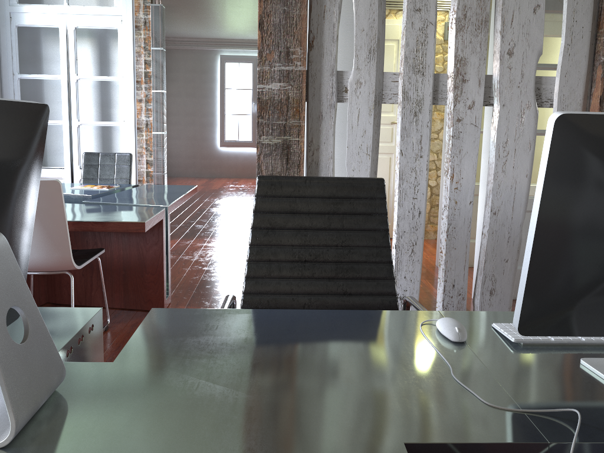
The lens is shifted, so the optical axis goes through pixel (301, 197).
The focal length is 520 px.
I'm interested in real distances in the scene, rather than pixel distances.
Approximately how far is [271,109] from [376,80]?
1.36 feet

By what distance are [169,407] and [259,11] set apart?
1449 millimetres

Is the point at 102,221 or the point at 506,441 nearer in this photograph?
the point at 506,441

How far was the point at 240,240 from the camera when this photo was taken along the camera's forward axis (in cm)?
538

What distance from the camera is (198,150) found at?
38.1 feet

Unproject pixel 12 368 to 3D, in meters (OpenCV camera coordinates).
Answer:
(-0.41, 0.24, 0.74)

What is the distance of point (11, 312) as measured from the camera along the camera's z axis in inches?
37.7

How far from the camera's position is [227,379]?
3.05ft

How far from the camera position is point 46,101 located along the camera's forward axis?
17.6 ft

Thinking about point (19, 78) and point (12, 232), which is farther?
point (19, 78)

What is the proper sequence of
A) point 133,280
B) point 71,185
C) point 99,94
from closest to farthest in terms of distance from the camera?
point 133,280 → point 71,185 → point 99,94

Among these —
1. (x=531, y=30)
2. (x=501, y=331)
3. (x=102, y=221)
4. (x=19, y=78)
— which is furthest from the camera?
(x=19, y=78)

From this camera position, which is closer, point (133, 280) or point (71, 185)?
point (133, 280)

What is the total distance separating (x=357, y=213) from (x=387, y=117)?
394 cm

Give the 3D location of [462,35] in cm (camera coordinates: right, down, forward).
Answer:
(60, -60, 195)

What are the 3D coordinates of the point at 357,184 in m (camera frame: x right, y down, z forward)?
(0.18, -0.04, 1.68)

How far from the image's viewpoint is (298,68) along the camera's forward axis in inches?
75.1

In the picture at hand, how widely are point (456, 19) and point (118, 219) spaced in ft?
6.46

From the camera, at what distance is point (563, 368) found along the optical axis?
39.5 inches

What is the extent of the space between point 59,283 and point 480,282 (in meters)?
2.62

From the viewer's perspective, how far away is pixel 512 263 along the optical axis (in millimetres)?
2085

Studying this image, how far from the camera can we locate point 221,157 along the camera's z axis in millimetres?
11672

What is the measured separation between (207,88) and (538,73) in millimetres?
7238
